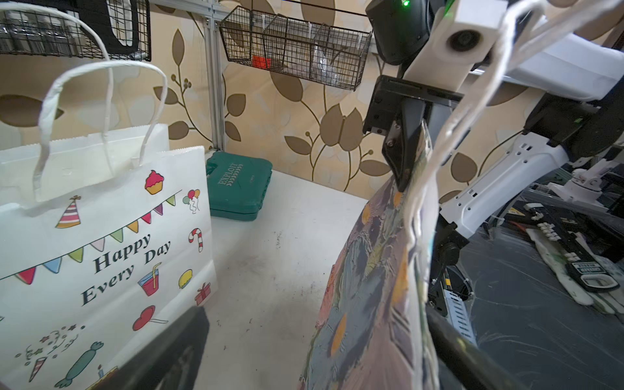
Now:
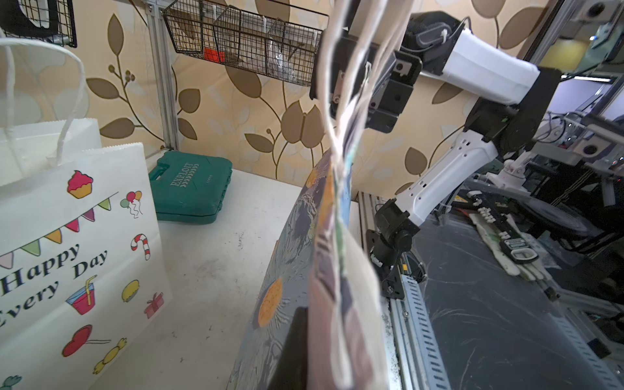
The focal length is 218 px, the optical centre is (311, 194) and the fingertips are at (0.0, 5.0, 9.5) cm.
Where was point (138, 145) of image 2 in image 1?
[200, 148]
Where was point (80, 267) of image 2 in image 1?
[150, 254]
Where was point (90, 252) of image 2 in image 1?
[158, 241]
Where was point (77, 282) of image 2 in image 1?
[147, 267]
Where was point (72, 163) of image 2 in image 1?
[150, 164]
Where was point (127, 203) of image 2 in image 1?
[188, 200]
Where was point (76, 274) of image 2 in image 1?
[147, 260]
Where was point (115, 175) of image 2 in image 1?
[181, 174]
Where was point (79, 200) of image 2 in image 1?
[152, 195]
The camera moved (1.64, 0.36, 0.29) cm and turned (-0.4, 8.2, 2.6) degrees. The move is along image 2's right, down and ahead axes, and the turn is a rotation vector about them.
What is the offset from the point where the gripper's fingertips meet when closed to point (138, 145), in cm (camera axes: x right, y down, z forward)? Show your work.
Same point in image 1: (200, 148)
Lens distortion: small
Without the rotation = (200, 148) rotated by (0.4, -8.2, -2.6) degrees = (155, 148)
Parallax in x = 155 - 138 = 17 px
Pixels from centre = 155 - 311 = -156 px
Depth = (focal length * move right - pixels from centre * move ahead) / parallax = (218 * 1.64 - (-156) * 0.29) / 17 = (357.52 - (-45.24)) / 17 = 402.76 / 17 = 23.7 cm
Right of the camera ~ -18.8 cm
Down from the camera ~ -5.0 cm
Offset = (right, down, depth) - fingertips = (-18.8, -5.0, 23.7) - (0.0, 5.0, 9.5) = (-18.8, -10.0, 14.2) cm
Between the fingers? no
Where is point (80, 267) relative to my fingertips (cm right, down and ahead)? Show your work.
Same point in image 1: (150, 254)
Lens distortion: small
Without the rotation = (150, 254) rotated by (0.4, -8.2, -2.6) degrees = (100, 269)
Parallax in x = 100 - 80 = 20 px
Pixels from centre = 100 - 311 = -211 px
Depth = (focal length * move right - pixels from centre * move ahead) / parallax = (218 * 1.64 - (-211) * 0.29) / 20 = (357.52 - (-61.19)) / 20 = 418.71 / 20 = 20.9 cm
Right of the camera ~ -22.2 cm
Down from the camera ~ 6.5 cm
Offset = (right, down, depth) - fingertips = (-22.2, 6.5, 20.9) - (0.0, 5.0, 9.5) = (-22.2, 1.5, 11.4) cm
Between the fingers? no
